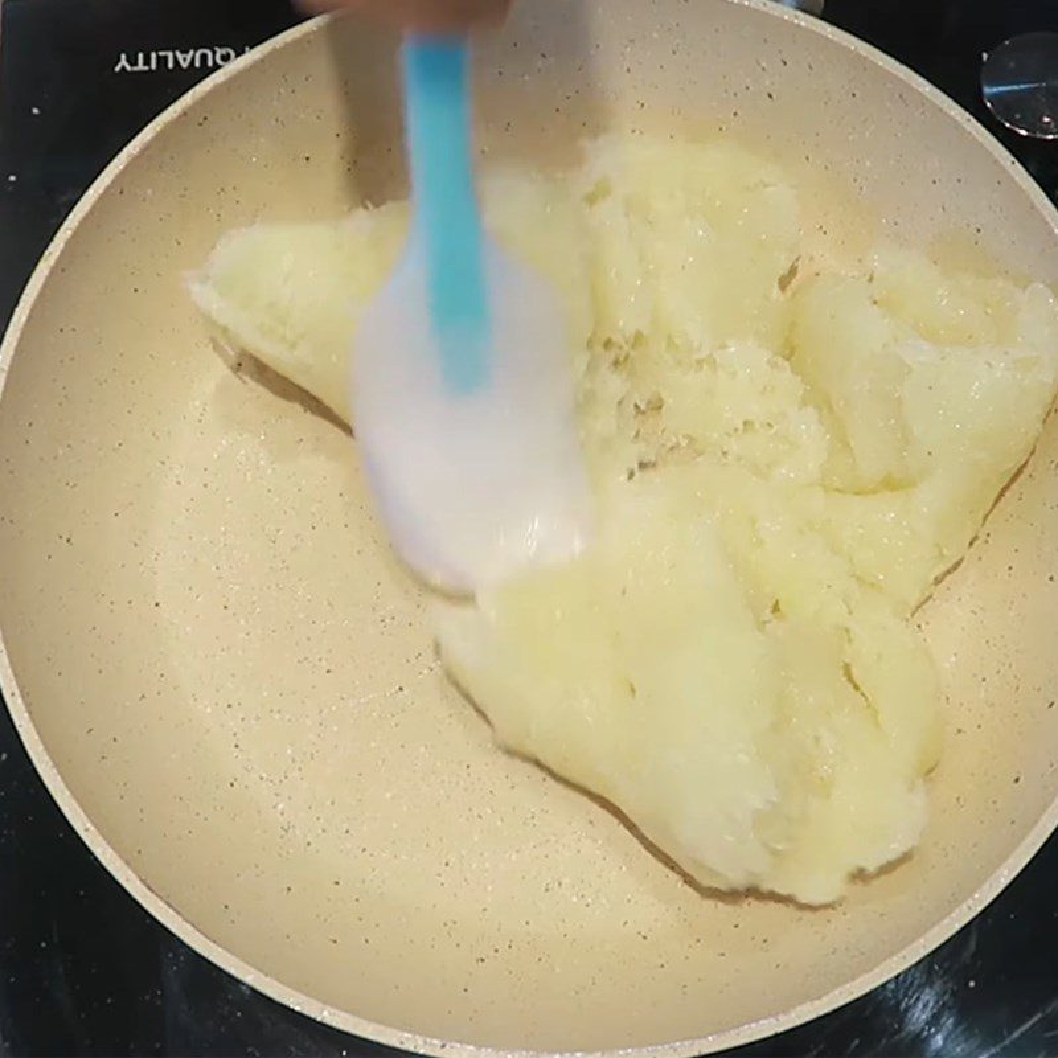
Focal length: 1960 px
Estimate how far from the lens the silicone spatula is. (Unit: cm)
47

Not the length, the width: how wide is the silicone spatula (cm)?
5

